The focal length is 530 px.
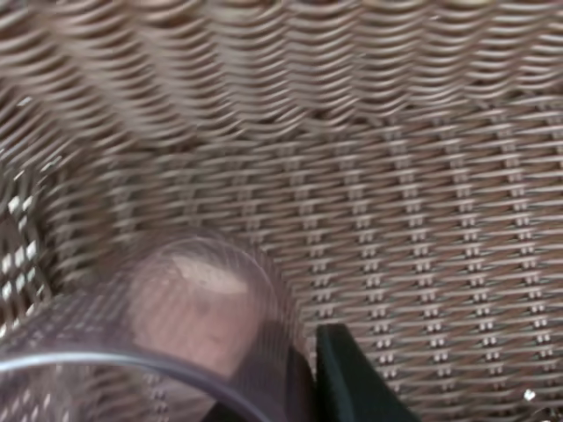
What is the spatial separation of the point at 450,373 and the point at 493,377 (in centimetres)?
1.7

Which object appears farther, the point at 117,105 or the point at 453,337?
the point at 453,337

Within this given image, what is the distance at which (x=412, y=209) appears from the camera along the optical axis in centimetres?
20.8

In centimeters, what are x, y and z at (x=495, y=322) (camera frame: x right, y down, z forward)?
(8.2, 4.2, 21.0)

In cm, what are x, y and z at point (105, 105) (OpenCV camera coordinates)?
(-5.9, -3.6, 17.5)

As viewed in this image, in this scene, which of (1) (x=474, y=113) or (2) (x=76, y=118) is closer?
(2) (x=76, y=118)

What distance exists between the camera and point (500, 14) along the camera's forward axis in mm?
161

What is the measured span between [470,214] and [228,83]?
4.17 inches

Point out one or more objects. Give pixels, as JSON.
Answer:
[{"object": "translucent pinkish cup", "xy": [167, 325]}]

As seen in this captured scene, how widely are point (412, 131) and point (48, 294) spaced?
14.9 cm

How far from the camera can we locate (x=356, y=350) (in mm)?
106

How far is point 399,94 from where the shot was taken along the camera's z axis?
19.5 centimetres

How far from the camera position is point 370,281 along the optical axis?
0.208 m

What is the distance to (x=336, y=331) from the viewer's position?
0.115 m

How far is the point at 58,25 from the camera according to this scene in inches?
5.37

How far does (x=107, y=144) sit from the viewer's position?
0.196 m

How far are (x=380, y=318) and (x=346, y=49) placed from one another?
4.04 inches
